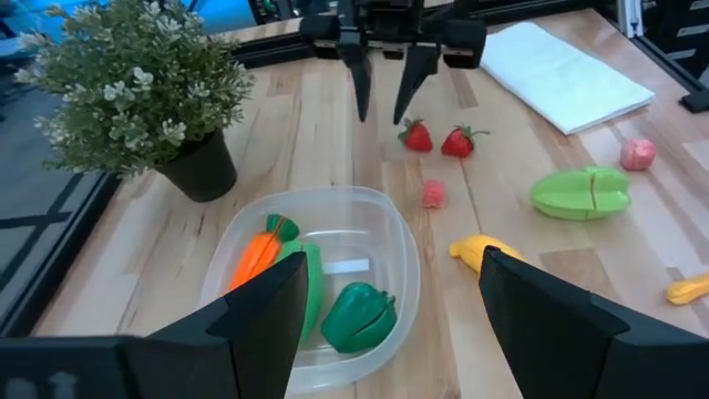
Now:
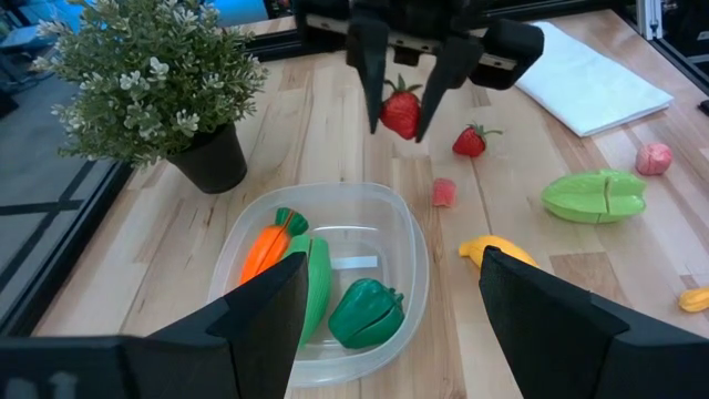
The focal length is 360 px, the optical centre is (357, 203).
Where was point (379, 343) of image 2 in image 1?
[372, 346]
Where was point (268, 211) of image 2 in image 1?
[259, 217]
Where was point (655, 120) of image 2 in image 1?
[638, 116]
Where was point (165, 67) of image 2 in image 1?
[149, 76]
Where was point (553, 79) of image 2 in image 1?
[537, 78]
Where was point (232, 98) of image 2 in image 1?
[218, 105]
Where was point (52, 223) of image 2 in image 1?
[41, 236]
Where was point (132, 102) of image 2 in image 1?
[117, 113]
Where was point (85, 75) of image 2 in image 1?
[68, 87]
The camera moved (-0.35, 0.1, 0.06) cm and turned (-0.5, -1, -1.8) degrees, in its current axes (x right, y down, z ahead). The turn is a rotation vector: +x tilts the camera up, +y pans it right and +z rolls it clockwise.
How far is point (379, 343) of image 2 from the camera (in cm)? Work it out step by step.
Same point in image 1: (372, 346)
Lens distortion: small
With the camera's turn undone = (372, 346) rotated by (0.5, 1, 1.8) degrees = (374, 343)
Disparity in x = 374 - 379 = -5 px, too small to triangulate
Depth ≈ 25.7 cm
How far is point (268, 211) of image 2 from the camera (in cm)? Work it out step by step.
Same point in image 1: (259, 217)
Lens distortion: small
With the camera's turn undone = (259, 217) rotated by (0.5, 1, 1.8) degrees = (265, 211)
Disparity in x = 265 - 268 = -3 px, too small to triangulate
Depth ≈ 34.2 cm
